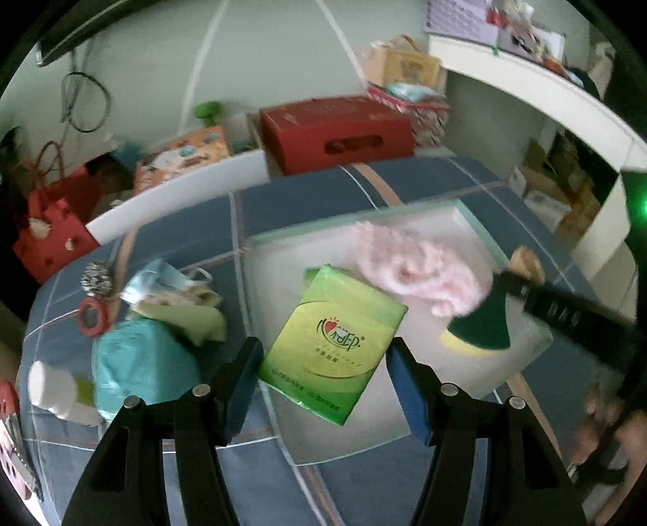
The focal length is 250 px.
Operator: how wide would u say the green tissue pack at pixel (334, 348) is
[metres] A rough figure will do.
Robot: 0.04 m
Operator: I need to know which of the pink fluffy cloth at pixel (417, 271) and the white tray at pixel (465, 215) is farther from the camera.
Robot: The white tray
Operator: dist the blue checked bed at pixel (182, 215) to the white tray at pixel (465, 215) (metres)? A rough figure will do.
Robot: 0.44 m
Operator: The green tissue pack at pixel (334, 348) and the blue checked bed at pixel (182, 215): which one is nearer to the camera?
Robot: The green tissue pack
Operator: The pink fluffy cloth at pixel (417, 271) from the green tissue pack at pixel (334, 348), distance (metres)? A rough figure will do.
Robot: 0.15 m
